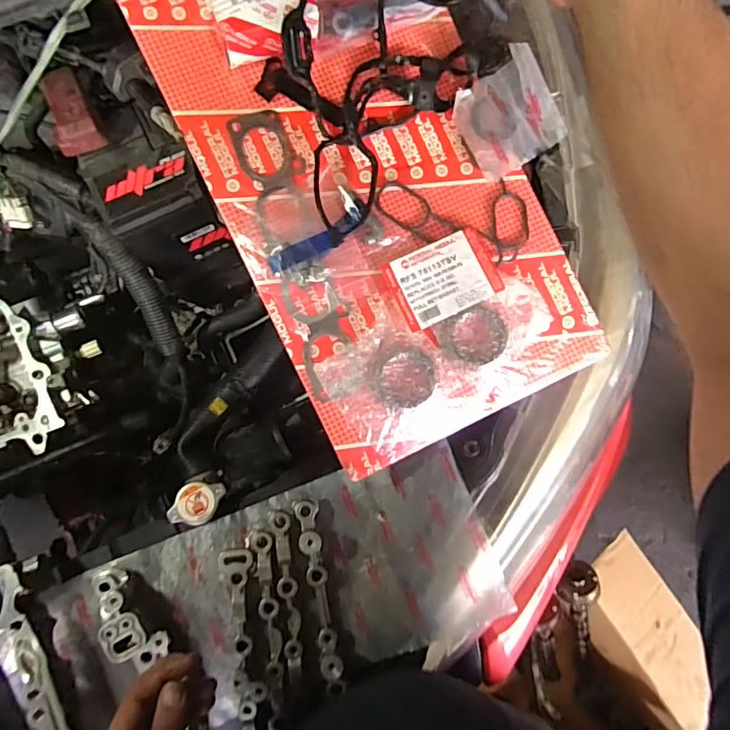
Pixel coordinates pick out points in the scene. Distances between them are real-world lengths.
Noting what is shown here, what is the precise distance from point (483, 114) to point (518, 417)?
298mm

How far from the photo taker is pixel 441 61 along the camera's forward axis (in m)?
0.504

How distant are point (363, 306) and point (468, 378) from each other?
122mm

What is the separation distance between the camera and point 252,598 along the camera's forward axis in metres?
0.503

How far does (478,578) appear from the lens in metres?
0.499

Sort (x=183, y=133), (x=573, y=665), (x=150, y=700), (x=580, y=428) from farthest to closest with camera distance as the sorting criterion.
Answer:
(x=573, y=665)
(x=580, y=428)
(x=183, y=133)
(x=150, y=700)

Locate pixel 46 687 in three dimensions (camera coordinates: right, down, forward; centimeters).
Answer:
(-28.0, 28.3, 45.3)

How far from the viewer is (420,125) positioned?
50.7 cm

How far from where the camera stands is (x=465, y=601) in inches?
19.53

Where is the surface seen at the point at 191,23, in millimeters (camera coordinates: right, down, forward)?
(-161, -318, 480)

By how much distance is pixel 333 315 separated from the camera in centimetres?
49.1

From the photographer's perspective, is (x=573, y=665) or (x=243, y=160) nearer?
(x=243, y=160)

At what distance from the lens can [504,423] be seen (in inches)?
20.40

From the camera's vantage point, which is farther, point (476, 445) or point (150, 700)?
point (476, 445)

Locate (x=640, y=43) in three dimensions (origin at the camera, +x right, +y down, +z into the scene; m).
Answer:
(0.132, -0.155, 0.248)

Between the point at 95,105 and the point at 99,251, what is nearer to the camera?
the point at 95,105

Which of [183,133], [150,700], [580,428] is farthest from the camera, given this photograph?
[580,428]

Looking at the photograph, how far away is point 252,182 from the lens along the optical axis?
48.6cm

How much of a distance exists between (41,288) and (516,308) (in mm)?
793

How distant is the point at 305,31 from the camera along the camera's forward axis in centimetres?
45.0

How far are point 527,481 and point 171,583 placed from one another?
14.66 inches

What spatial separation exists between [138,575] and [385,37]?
0.576 meters

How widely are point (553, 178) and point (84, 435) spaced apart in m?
0.709
